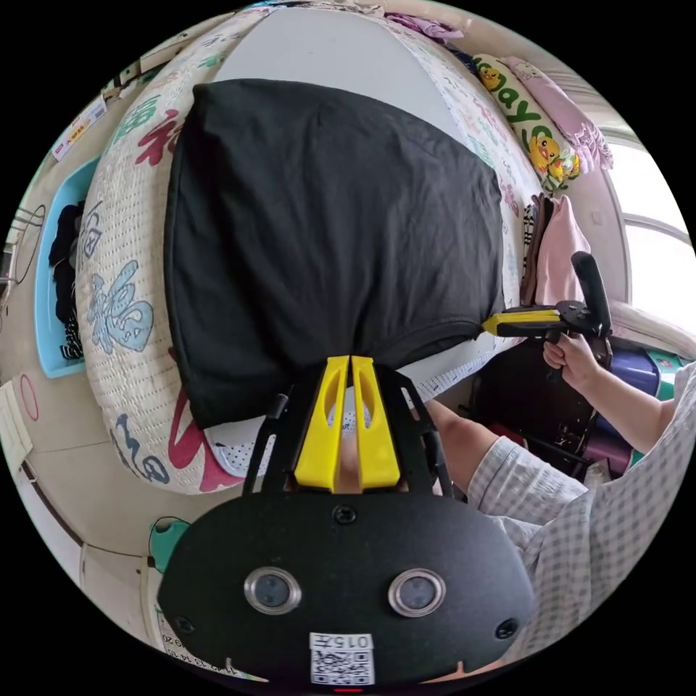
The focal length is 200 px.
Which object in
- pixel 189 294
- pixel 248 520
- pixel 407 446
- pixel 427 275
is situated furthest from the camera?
pixel 427 275

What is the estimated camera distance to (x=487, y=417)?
109.3 cm

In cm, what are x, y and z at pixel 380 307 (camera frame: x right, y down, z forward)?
(2.7, -4.3, 18.1)

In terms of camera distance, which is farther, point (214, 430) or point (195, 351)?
point (214, 430)

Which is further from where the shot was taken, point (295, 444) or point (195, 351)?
point (195, 351)

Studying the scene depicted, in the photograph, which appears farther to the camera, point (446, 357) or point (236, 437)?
point (446, 357)

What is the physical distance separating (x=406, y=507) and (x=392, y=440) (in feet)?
0.096

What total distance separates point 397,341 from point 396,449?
0.454ft

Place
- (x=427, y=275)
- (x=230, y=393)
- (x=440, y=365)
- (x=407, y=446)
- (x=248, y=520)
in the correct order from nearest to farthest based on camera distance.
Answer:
(x=248, y=520) < (x=407, y=446) < (x=230, y=393) < (x=427, y=275) < (x=440, y=365)

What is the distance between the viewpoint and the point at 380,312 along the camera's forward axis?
0.598 ft

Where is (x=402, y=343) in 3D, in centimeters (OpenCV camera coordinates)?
(5.1, -1.2, 20.0)

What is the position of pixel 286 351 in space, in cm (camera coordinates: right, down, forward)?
(-5.0, -0.3, 14.9)

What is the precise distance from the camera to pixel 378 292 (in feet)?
0.584

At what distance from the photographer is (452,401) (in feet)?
4.065

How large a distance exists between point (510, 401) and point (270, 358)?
1.293 m

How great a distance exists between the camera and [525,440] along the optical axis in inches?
30.60

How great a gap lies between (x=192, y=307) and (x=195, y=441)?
118mm

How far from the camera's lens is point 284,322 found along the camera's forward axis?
0.143m

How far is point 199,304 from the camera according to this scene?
0.117 meters

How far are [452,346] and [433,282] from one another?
0.094m

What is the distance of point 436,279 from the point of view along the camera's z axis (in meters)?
0.211

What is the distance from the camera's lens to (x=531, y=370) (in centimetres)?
83.9

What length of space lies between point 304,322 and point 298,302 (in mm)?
16
